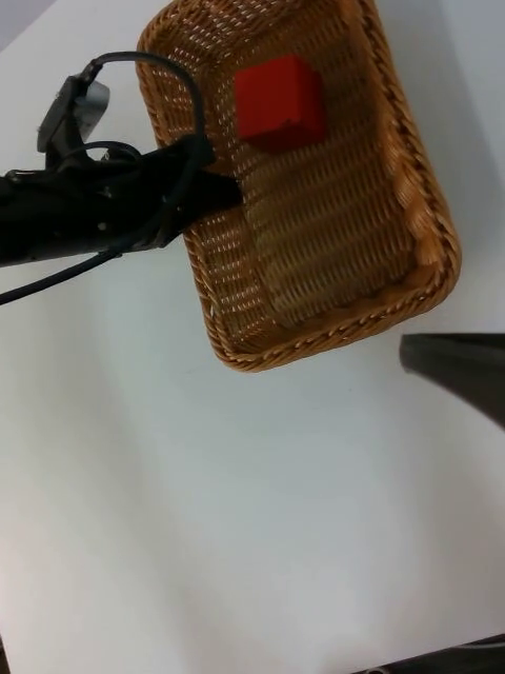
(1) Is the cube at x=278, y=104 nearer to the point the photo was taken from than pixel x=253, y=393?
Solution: Yes
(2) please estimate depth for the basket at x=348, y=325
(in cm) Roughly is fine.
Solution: 43
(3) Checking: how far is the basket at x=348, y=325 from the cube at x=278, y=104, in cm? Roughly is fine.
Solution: 17
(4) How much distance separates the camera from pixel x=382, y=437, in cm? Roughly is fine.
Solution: 48
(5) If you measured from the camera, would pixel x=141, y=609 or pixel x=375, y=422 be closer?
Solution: pixel x=375, y=422
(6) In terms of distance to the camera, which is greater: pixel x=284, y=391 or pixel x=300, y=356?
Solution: pixel x=284, y=391
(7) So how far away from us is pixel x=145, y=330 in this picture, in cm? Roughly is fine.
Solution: 59
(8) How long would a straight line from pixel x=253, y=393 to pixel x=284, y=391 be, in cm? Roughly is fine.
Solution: 3
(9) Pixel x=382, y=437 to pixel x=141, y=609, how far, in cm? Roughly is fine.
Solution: 27
